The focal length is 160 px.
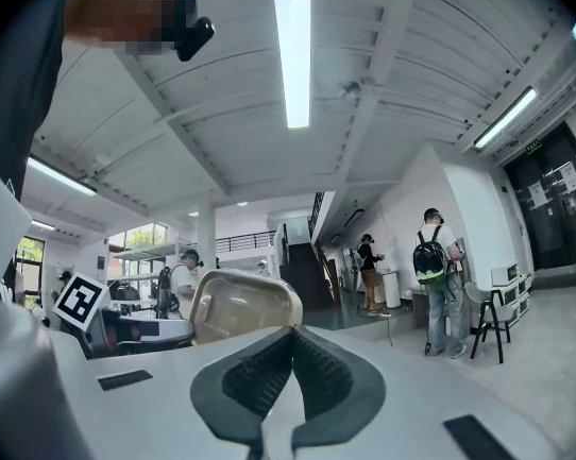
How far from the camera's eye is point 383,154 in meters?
2.410

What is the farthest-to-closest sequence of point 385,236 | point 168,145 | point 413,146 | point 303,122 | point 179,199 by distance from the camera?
point 385,236, point 179,199, point 413,146, point 168,145, point 303,122

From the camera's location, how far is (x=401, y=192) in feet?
9.371

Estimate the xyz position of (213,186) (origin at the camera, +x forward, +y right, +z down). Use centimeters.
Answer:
(256.4, -125.4, -74.8)

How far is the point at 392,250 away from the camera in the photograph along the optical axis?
10.718 ft

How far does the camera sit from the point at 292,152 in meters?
2.344

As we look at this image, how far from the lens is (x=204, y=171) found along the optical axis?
2.182 metres

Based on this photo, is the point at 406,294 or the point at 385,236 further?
the point at 385,236

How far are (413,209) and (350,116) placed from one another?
2.001m

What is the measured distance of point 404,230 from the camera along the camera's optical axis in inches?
111.79

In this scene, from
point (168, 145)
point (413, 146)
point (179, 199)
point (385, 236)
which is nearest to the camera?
point (168, 145)

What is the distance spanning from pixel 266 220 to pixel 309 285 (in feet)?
10.719

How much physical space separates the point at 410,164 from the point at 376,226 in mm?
1896

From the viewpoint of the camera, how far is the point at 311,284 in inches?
210.30

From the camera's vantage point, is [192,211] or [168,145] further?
[192,211]

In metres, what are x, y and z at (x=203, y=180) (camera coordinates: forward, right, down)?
(2.612, -1.466, -0.892)

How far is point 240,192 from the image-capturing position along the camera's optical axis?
291.6 cm

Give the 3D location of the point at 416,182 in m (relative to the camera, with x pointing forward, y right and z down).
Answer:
(2.390, 2.265, -0.909)

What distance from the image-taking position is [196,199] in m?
2.937

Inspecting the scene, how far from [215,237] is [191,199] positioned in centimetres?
92.8

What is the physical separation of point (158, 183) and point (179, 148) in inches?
46.29

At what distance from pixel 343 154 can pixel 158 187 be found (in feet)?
10.665

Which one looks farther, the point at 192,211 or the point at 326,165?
the point at 192,211
